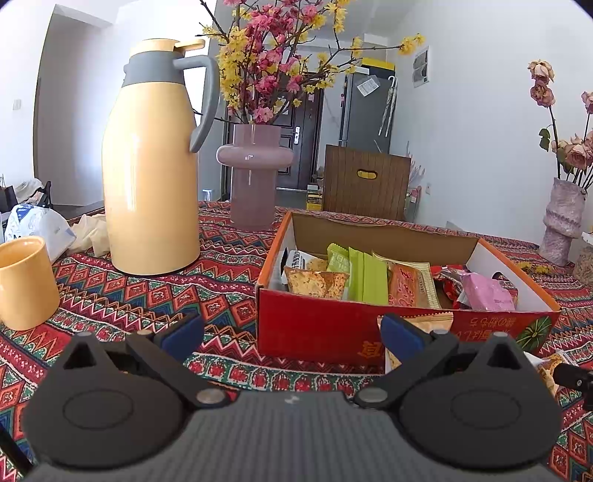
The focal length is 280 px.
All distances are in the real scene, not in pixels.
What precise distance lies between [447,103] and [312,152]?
10.602 ft

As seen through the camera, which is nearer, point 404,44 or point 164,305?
point 164,305

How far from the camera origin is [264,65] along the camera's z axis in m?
0.352

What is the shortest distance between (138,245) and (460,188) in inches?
64.24

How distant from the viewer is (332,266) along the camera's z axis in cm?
31.1

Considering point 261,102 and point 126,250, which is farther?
point 261,102

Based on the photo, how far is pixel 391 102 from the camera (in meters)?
2.656

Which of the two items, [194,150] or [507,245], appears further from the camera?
[507,245]

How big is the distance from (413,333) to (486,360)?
4.0 cm

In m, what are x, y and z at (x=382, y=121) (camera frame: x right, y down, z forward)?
(1.004, -1.404, 2.763)

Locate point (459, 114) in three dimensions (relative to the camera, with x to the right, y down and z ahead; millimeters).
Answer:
(1026, -820, 1339)

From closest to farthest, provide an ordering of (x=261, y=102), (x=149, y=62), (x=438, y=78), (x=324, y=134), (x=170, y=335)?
1. (x=170, y=335)
2. (x=149, y=62)
3. (x=261, y=102)
4. (x=438, y=78)
5. (x=324, y=134)

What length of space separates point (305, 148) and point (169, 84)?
15.026 ft

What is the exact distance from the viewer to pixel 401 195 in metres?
1.175

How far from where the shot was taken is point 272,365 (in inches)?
8.67

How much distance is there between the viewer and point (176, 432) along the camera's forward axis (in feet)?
0.143

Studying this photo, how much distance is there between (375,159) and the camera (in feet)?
3.857

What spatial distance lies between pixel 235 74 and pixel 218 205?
0.356 metres

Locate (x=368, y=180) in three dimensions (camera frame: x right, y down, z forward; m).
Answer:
(0.340, -0.302, 1.189)

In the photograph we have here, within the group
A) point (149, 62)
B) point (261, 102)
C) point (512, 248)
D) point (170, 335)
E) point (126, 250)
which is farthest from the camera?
point (512, 248)

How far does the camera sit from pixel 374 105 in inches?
106.35

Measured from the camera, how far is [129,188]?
0.939ft

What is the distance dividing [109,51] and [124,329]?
362.4cm
